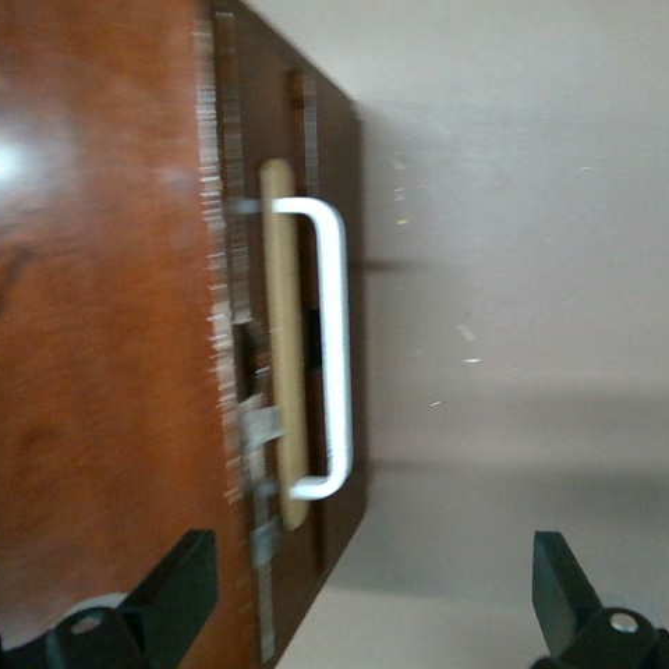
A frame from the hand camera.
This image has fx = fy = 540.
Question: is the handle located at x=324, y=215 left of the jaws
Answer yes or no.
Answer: Yes.

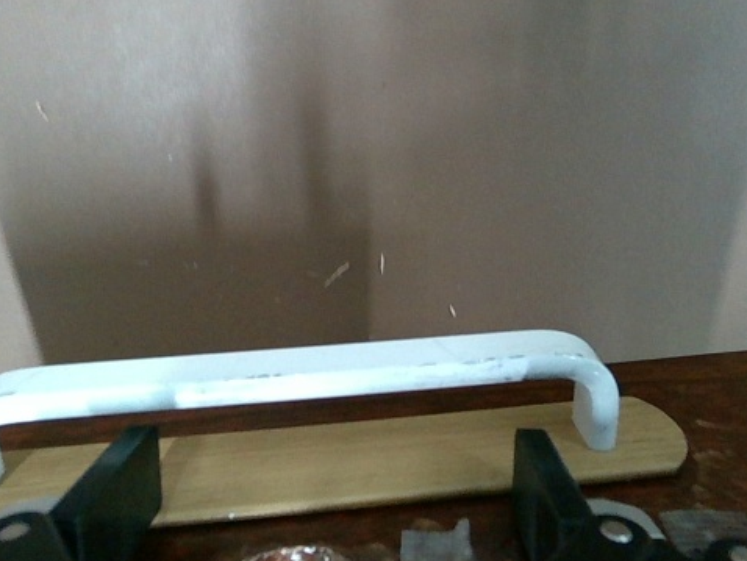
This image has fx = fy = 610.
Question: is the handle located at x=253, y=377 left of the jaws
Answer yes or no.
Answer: Yes.

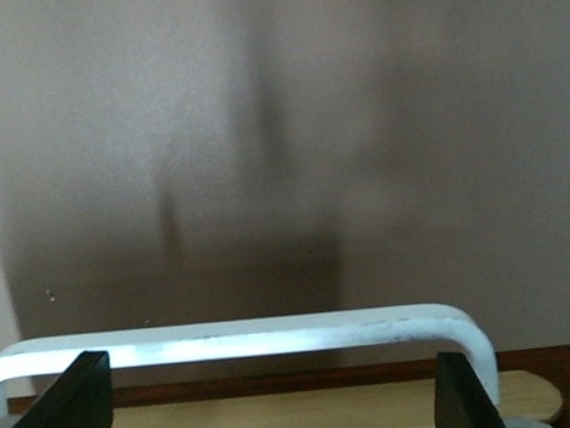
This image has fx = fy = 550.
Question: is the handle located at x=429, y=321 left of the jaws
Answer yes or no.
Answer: No.

